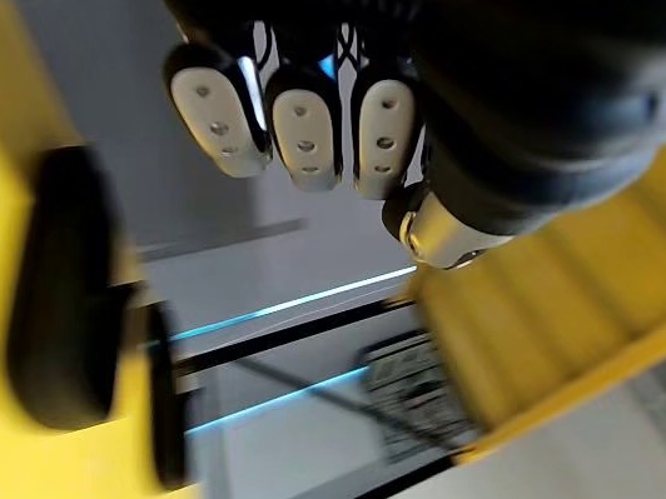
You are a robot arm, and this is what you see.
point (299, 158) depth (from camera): 9 centimetres.
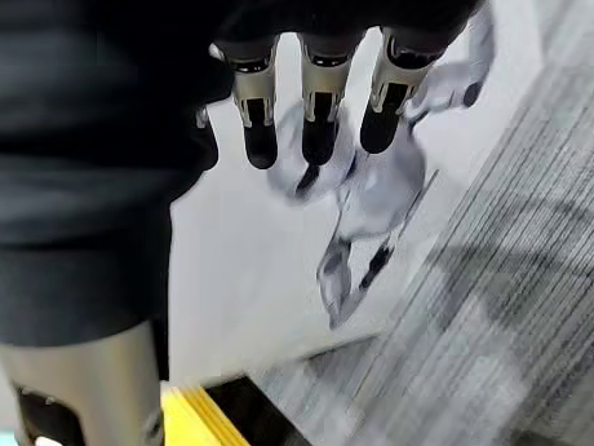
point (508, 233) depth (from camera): 53 centimetres.
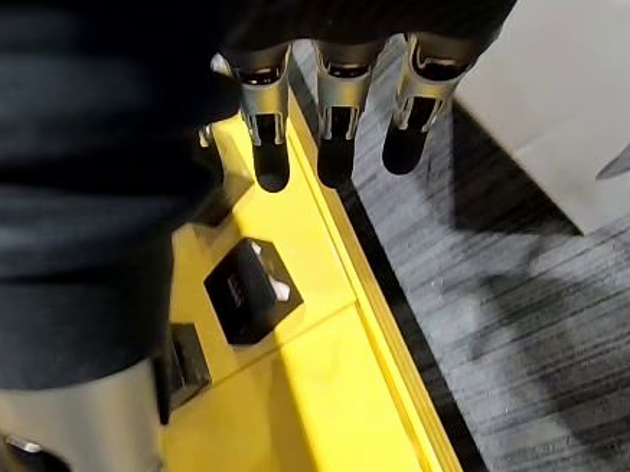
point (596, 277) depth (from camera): 52 centimetres.
